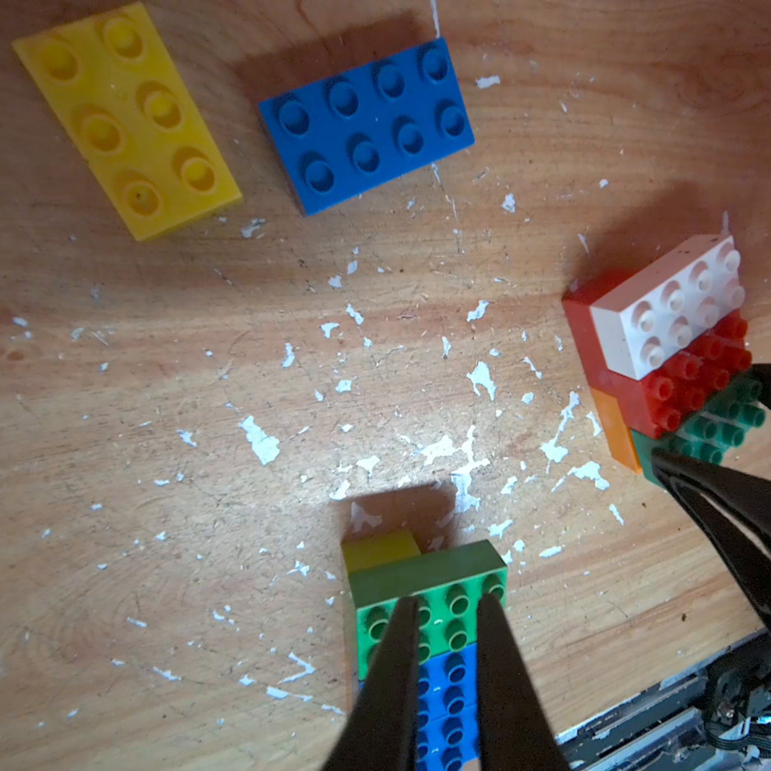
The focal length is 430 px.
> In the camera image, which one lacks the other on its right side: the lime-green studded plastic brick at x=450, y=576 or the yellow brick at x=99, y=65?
the lime-green studded plastic brick
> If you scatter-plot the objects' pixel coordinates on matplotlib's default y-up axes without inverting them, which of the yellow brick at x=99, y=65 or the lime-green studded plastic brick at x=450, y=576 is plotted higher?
the lime-green studded plastic brick
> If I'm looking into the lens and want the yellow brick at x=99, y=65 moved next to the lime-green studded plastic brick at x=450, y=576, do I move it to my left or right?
left
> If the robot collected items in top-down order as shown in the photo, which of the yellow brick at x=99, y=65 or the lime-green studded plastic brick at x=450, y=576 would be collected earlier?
the yellow brick
